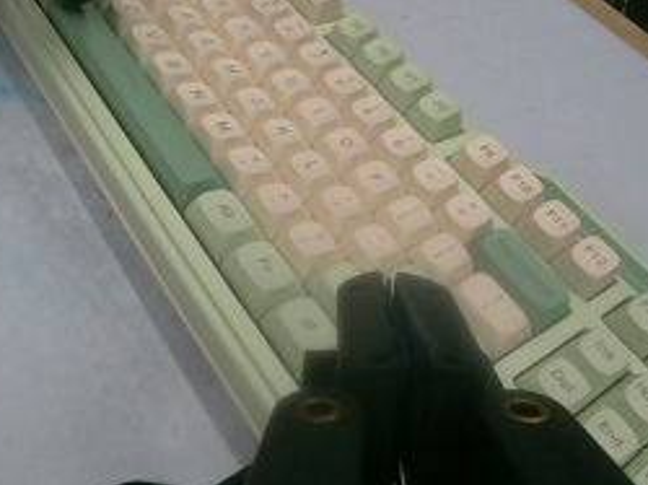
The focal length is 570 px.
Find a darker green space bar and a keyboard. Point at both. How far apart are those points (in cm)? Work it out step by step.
Darker green space bar: pixel (167, 146), depth ≈ 18.7 cm
Keyboard: pixel (301, 169), depth ≈ 19.4 cm
Gap across the image ≈ 4.5 cm
Depth gap = 19.4 − 18.7 = 0.7 cm
Total distance = √(gap across the image² + depth gap²) = √(4.5² + 0.7²) = 4.6 cm
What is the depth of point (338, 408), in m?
0.07
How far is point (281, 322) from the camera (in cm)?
15.8
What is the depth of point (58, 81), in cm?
20.5
